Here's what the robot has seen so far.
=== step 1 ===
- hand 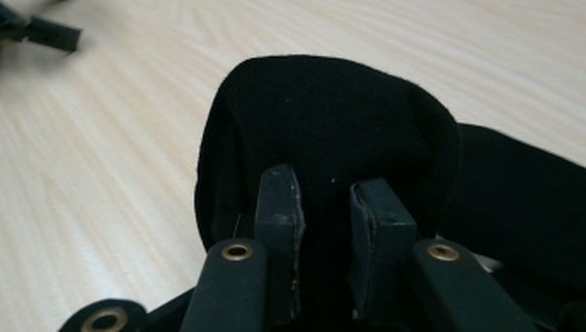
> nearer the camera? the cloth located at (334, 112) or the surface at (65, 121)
The cloth located at (334, 112)
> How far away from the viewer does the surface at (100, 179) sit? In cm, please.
26.3 centimeters
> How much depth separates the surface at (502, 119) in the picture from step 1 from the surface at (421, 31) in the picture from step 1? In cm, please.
5.2 centimeters
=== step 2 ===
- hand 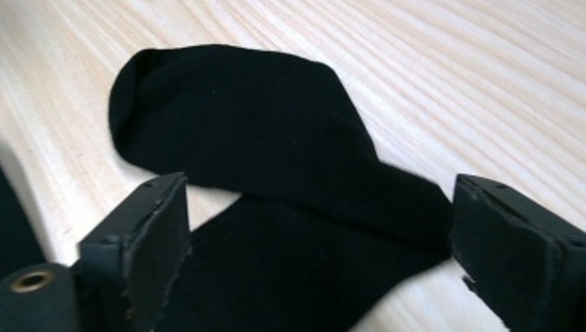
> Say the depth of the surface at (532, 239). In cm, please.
6.9 centimeters
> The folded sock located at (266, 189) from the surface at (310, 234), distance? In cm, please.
2.9 centimeters
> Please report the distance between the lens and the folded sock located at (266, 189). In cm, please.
17.1 centimeters
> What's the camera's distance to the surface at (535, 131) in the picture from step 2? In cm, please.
17.6 centimeters
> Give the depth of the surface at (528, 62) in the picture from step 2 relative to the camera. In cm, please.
19.4 centimeters
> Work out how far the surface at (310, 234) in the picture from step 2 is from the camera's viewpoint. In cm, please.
16.1 centimeters
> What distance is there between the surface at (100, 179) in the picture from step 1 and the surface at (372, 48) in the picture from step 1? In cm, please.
23.0 centimeters
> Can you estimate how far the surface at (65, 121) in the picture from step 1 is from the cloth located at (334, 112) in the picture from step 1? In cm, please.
27.8 centimeters
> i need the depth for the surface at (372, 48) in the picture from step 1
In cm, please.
30.0 centimeters
